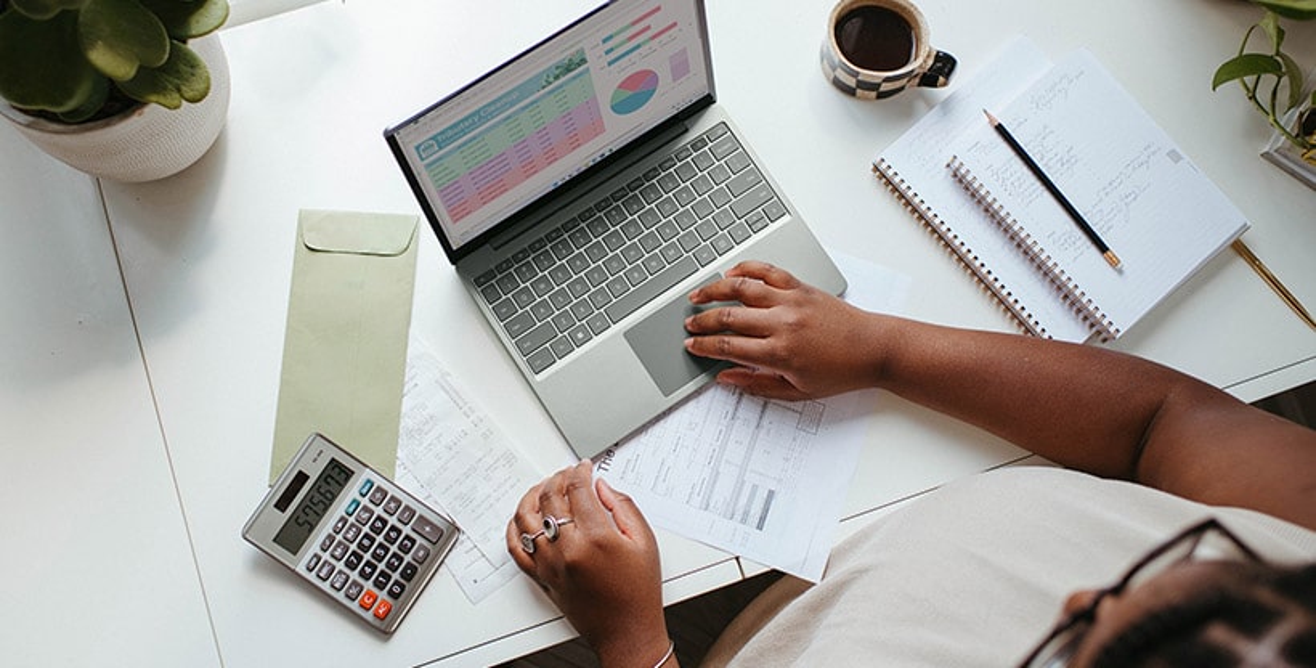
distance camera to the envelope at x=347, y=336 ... 46.0 in
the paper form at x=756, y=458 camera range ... 46.0 in
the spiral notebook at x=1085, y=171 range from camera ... 48.1 in
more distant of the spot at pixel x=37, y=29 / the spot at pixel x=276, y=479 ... the spot at pixel x=276, y=479
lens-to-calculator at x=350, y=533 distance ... 44.5 in
